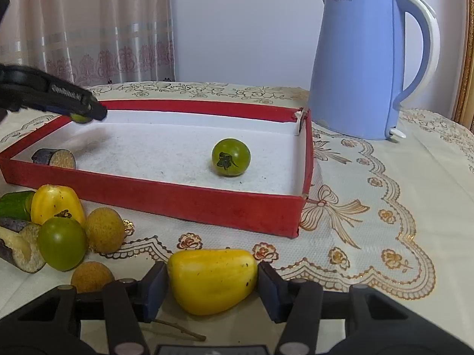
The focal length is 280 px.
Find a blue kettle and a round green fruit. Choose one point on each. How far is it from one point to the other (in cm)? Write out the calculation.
Blue kettle: at (357, 93), depth: about 33.6 cm
Round green fruit: at (231, 156), depth: about 24.2 cm
Offset across the image: about 21.8 cm
Depth offset = 33.6 - 24.2 = 9.4 cm
Total distance = sqrt(offset across the image^2 + depth offset^2) = sqrt(21.8^2 + 9.4^2) = 23.7 cm
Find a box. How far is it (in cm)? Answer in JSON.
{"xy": [147, 158], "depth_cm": 29.5}
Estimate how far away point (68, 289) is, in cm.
8.3
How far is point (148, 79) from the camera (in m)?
1.27
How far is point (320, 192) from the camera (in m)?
0.24
